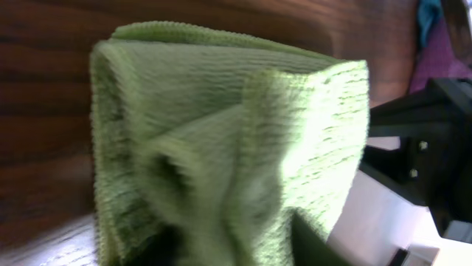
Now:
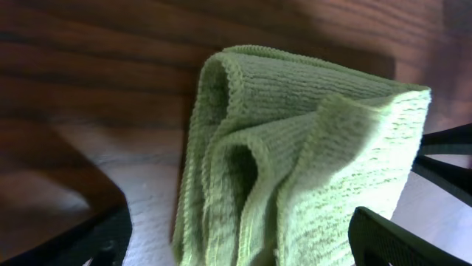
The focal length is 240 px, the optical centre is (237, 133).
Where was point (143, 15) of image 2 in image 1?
out of view
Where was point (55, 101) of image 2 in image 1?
out of view
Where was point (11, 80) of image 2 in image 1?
out of view
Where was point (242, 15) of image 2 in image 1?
out of view
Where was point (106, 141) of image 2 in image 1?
out of view
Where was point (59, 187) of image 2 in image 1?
out of view
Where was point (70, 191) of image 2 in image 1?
out of view
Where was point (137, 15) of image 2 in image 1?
out of view
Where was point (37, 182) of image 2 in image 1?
out of view
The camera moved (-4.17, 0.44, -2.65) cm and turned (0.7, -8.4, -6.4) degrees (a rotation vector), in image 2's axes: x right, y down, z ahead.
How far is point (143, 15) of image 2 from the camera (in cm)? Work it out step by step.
Same point in image 1: out of view, so can't triangulate
Estimated depth: about 8.3 cm
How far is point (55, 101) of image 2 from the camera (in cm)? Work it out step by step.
Same point in image 1: out of view, so can't triangulate
Estimated depth: about 7.7 cm
